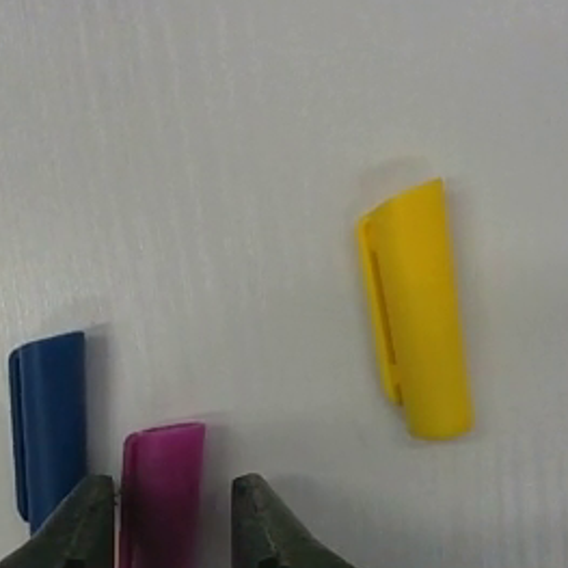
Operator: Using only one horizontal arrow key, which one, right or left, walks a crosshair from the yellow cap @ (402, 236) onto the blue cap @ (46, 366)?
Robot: Left.
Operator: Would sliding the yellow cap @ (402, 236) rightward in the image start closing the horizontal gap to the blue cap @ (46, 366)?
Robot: No.
